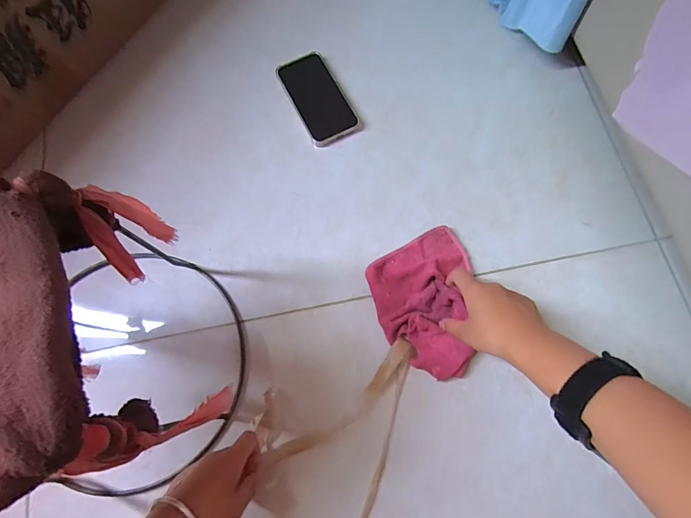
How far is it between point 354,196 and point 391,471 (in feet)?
1.121

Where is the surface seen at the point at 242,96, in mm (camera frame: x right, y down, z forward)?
(-155, -245, 583)

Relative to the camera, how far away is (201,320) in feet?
1.602

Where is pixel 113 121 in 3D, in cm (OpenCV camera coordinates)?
(-35.3, -20.8, 58.7)

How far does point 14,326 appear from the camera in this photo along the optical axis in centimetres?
21.6

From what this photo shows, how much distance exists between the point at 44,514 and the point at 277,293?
1.159 feet

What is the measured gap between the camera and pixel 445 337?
447mm

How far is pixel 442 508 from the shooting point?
1.375 ft

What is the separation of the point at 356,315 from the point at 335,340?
40 millimetres

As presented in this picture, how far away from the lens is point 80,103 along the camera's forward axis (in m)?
0.588

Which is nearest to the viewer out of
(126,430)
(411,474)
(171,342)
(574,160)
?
(126,430)

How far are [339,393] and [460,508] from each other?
17.7 cm

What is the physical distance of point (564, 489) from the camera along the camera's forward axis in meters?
0.421

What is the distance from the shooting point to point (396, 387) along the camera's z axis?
451 millimetres

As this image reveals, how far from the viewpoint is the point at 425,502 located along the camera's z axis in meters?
0.422

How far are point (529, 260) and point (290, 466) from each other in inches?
14.99

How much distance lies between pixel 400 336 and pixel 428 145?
27.3cm

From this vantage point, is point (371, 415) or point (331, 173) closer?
point (371, 415)

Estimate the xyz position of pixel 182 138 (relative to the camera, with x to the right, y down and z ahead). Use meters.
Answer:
(-0.246, -0.183, 0.583)

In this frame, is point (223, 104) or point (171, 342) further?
point (223, 104)

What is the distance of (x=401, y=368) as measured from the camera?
0.456 m

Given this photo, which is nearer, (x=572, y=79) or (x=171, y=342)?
(x=171, y=342)

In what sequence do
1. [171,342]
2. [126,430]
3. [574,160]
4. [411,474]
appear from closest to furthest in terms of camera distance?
[126,430], [411,474], [171,342], [574,160]
